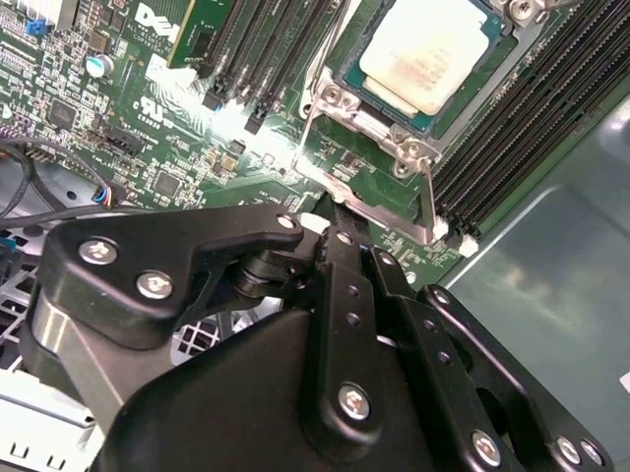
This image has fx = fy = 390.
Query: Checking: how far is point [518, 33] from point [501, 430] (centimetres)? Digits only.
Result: 15.4
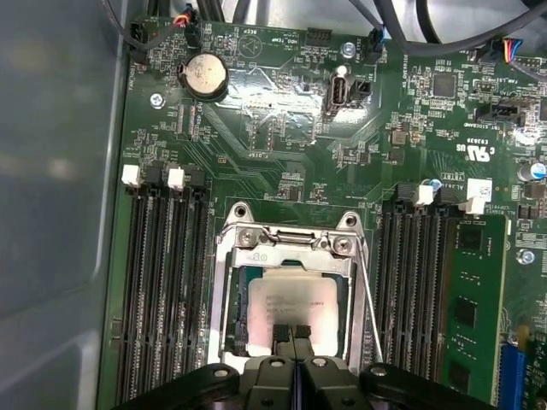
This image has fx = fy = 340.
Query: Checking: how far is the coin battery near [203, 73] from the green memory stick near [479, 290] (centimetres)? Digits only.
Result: 16.2
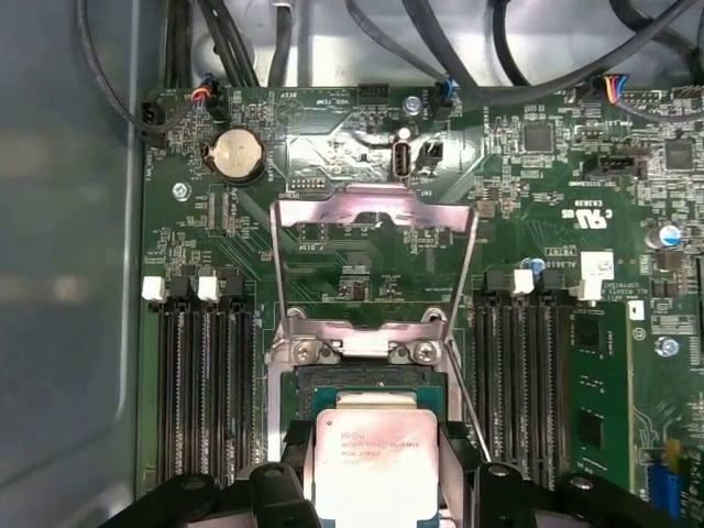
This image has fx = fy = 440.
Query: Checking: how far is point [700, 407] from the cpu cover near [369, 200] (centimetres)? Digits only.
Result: 15.8
